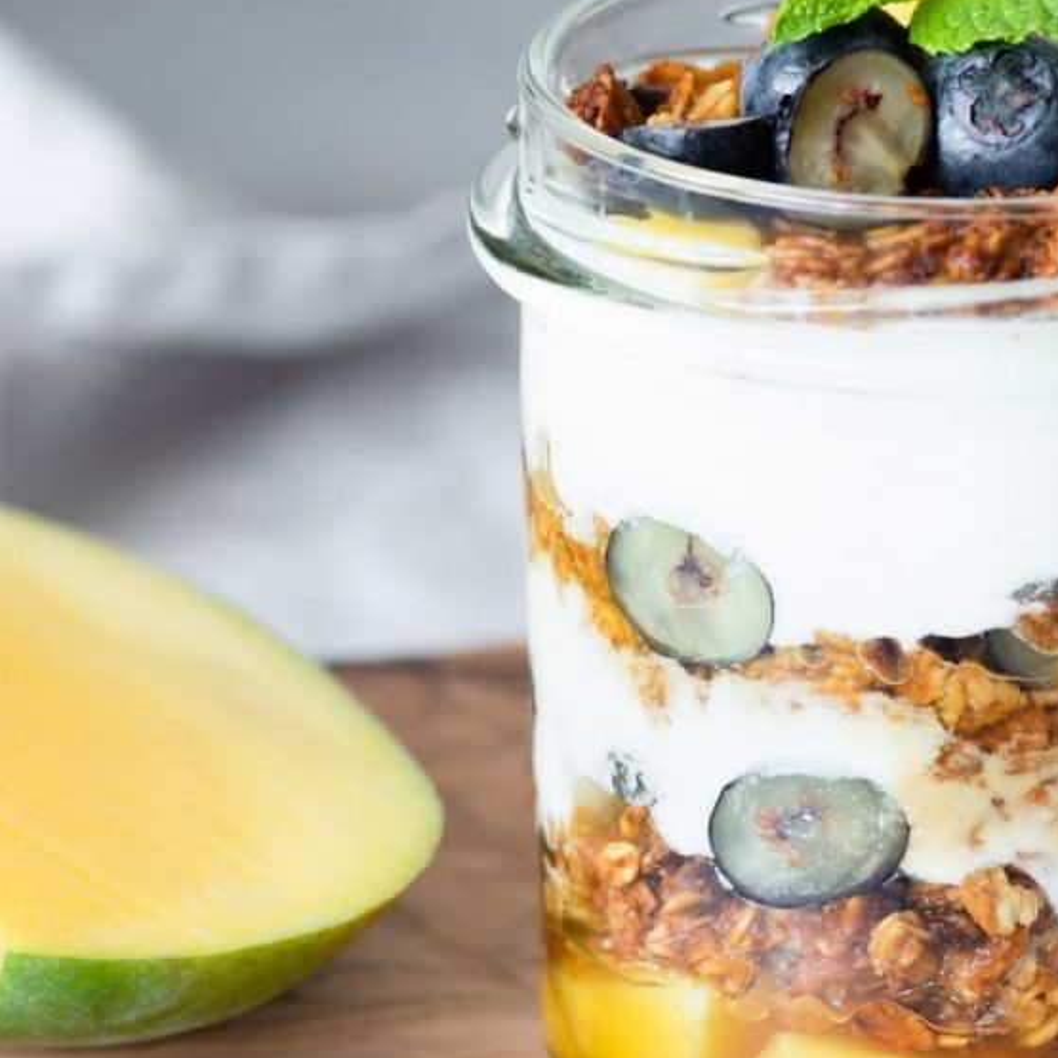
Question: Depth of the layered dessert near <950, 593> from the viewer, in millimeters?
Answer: The camera is 371 mm from the layered dessert near <950, 593>.

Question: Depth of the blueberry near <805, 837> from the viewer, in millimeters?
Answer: The camera is 381 mm from the blueberry near <805, 837>.

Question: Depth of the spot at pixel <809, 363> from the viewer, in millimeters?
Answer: The camera is 366 mm from the spot at pixel <809, 363>.

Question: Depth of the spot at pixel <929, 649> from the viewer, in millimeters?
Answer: The camera is 373 mm from the spot at pixel <929, 649>.

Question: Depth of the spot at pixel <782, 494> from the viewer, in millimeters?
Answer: The camera is 372 mm from the spot at pixel <782, 494>.

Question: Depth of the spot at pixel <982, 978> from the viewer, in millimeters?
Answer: The camera is 383 mm from the spot at pixel <982, 978>.

